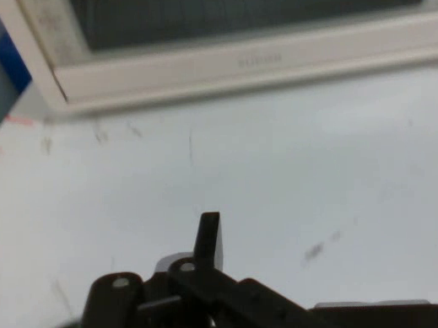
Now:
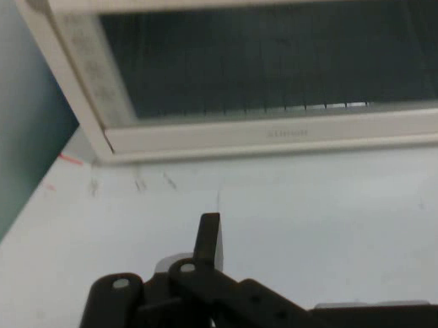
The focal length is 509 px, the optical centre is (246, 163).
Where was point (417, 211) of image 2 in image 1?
[407, 129]
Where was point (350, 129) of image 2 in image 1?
[327, 51]
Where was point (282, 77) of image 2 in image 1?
[247, 8]
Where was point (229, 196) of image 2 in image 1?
[202, 137]
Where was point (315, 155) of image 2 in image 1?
[291, 89]
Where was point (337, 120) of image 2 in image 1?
[312, 42]
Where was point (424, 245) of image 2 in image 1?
[421, 161]
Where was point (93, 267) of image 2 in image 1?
[54, 225]
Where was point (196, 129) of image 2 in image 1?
[158, 63]
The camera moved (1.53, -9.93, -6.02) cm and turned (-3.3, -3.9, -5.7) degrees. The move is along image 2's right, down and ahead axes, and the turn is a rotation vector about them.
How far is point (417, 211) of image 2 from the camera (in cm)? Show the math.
Match in image 1: (407, 129)
Lens distortion: small
Without the rotation = (407, 129) rotated by (3.3, 3.9, 5.7) degrees = (451, 117)
Disparity in y = 117 - 211 = -94 px
Pixels from centre = 117 - 163 = -46 px
Depth = (focal length · move down - pixels from centre · move ahead) / disparity = (509 · (-9.93) - (-46) · (-6.02)) / (-94) = (-5054.37 - 276.92) / (-94) = -5331.29 / (-94) = 56.7 cm
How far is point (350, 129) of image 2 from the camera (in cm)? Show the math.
Match in image 1: (327, 51)
Lens distortion: small
Without the rotation = (327, 51) rotated by (3.3, 3.9, 5.7) degrees = (377, 29)
Disparity in y = 29 - 129 = -100 px
Pixels from centre = 29 - 163 = -134 px
Depth = (focal length · move down - pixels from centre · move ahead) / disparity = (509 · (-9.93) - (-134) · (-6.02)) / (-100) = (-5054.37 - 806.68) / (-100) = -5861.05 / (-100) = 58.6 cm
